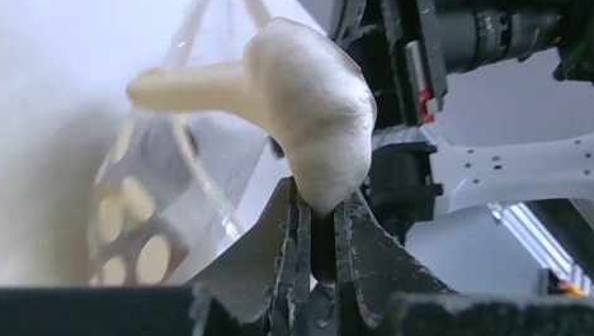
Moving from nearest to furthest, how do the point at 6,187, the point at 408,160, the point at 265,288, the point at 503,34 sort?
the point at 265,288 < the point at 503,34 < the point at 6,187 < the point at 408,160

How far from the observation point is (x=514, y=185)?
564 millimetres

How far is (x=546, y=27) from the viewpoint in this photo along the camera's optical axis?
34.4cm

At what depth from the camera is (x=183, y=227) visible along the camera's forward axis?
359 millimetres

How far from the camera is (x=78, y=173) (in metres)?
0.49

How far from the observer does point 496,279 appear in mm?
825

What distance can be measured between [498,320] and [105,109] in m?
0.54

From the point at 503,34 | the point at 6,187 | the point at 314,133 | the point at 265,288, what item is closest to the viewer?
the point at 265,288

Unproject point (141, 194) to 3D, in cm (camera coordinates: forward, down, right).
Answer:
(38.3, 1.8, -10.5)

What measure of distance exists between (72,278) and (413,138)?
367 millimetres

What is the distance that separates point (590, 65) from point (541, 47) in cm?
3.4

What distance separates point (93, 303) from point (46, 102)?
0.51 m

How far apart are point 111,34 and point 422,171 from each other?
353mm

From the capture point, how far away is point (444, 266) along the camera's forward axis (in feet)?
2.47

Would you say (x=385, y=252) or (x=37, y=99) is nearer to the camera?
(x=385, y=252)

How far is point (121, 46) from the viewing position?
0.57 meters

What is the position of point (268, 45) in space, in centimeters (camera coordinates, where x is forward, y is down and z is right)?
(13.2, -3.0, -0.7)

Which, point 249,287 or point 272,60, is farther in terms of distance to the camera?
point 272,60

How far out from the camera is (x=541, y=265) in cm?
91.7

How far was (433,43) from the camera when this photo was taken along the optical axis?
1.048 ft

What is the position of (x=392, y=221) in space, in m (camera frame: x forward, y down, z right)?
(0.598, 0.058, 0.103)

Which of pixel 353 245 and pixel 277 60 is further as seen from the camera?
pixel 277 60

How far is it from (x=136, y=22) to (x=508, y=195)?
437 millimetres
